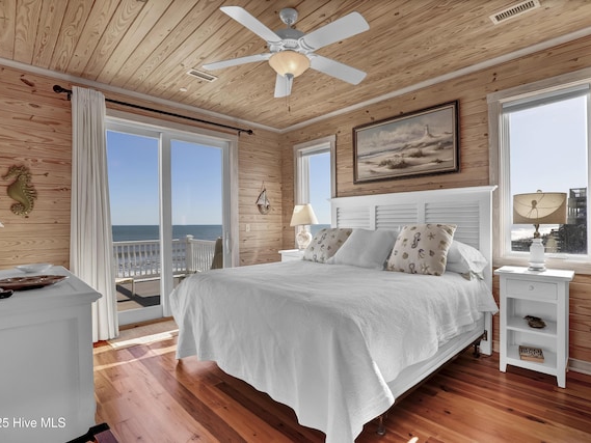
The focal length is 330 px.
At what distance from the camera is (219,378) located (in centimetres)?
252

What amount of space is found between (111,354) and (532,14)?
4347mm

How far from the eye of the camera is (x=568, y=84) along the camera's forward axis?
2.57m

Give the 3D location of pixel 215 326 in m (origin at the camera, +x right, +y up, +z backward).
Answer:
(-0.56, -0.74, -2.34)

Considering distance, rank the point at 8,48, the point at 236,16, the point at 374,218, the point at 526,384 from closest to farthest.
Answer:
the point at 236,16
the point at 526,384
the point at 8,48
the point at 374,218

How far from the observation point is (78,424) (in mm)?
1353

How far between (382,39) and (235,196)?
2.76 m

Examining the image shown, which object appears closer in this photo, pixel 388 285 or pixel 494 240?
pixel 388 285

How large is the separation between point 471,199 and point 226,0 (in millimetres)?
2594

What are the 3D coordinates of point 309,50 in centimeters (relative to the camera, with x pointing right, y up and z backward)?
(9, 116, -222)

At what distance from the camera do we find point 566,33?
2502 mm

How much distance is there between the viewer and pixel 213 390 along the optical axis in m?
2.34

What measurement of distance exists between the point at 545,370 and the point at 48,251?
4.38 meters

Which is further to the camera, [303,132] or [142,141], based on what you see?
[303,132]

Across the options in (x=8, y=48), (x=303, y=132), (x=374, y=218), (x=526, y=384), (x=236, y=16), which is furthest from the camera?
(x=303, y=132)

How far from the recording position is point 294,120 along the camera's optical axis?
15.8 ft

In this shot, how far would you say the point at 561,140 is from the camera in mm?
2671

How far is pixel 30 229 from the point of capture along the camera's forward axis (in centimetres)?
313

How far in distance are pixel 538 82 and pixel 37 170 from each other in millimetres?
4557

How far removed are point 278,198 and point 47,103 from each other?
9.89 feet

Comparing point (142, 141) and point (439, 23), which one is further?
point (142, 141)

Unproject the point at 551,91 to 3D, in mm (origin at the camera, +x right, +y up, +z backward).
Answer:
(2129, 1081, -2679)

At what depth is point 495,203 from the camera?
295cm
